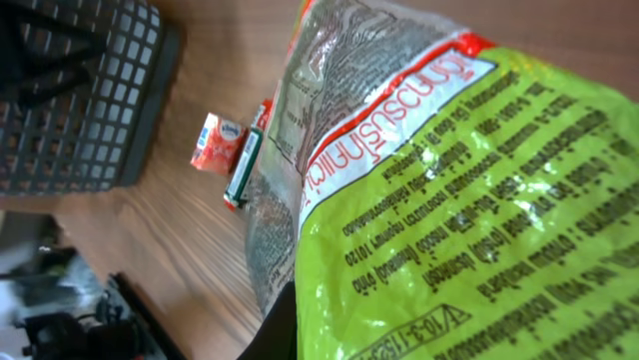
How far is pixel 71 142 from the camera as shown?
0.50 m

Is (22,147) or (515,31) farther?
(22,147)

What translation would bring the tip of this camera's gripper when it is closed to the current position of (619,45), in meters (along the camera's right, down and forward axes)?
(0.222, -0.132, 0.140)

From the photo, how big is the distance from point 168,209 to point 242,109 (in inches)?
8.76

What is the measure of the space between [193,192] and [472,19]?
1.422 feet

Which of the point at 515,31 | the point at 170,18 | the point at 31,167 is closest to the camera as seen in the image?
the point at 515,31

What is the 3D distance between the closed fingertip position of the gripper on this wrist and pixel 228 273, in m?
0.38

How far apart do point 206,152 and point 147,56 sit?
0.26 m

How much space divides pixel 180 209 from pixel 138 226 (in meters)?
0.13

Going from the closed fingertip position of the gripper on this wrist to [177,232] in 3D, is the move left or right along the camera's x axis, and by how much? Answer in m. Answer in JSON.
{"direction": "left", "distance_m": 0.224}

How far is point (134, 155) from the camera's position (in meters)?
0.59

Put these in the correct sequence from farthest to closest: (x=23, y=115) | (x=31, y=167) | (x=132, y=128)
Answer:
(x=132, y=128)
(x=31, y=167)
(x=23, y=115)

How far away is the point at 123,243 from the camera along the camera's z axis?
618 millimetres

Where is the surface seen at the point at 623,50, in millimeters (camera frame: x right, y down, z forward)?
(223, -93, 233)

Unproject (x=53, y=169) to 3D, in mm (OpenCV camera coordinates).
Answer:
(-409, -15, 499)

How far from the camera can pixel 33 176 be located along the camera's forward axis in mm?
483

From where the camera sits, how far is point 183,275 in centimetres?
49.9

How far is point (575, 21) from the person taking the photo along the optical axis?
25.2 cm

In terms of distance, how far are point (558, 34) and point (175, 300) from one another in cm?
57.2

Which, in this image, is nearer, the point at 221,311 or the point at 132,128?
the point at 221,311

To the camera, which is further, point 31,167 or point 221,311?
point 31,167

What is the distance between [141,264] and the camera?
574 mm

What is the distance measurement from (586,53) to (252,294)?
0.41m

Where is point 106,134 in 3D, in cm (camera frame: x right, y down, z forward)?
(-35.2, -7.5, 53.9)

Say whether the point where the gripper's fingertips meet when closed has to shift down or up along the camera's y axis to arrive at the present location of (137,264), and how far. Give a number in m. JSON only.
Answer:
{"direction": "down", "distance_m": 0.119}

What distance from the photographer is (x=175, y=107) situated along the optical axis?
0.57 metres

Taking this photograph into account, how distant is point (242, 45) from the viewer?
0.48 metres
